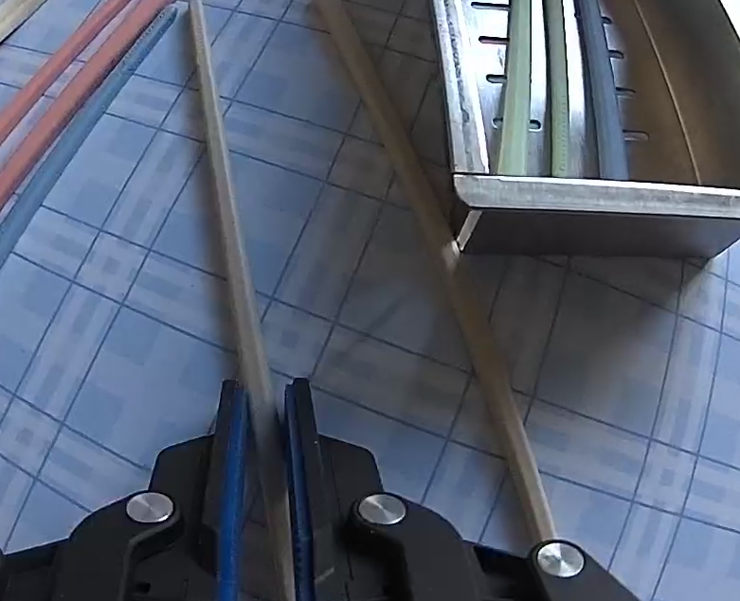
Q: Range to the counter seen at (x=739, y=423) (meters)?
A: I'd say 0.137 meters.
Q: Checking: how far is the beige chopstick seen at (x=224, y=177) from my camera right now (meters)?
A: Close to 0.149 meters.
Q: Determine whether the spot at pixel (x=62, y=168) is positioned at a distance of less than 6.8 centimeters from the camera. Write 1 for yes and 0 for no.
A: 0
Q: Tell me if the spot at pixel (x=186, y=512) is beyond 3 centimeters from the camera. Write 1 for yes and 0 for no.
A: 1
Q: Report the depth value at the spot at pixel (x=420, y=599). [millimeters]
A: Around 67 millimeters.
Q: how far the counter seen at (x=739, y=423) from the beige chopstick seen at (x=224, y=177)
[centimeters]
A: It's about 15.9 centimeters.
